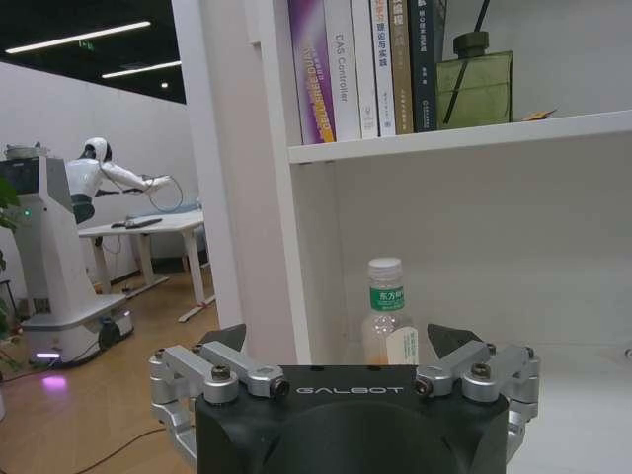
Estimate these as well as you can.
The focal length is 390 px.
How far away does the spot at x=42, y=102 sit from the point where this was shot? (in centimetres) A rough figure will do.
Maybe 357 cm.

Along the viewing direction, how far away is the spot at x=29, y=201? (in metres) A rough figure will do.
That's 2.23 m.

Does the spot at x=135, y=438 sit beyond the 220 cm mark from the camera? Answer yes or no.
no

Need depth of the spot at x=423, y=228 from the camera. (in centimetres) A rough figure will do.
Roughly 65 cm from the viewpoint.

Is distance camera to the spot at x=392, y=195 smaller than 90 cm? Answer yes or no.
yes

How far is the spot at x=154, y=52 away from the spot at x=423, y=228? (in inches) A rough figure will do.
roughly 230 in

